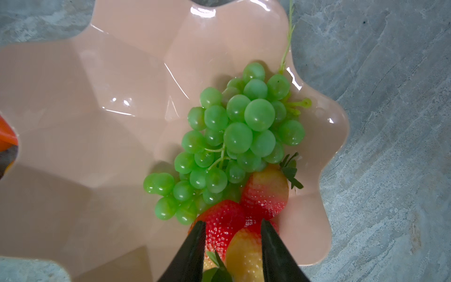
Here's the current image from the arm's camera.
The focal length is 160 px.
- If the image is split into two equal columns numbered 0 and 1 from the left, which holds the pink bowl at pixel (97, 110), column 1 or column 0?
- Column 0
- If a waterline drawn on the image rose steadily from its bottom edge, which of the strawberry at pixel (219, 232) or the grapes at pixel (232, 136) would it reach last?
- The grapes
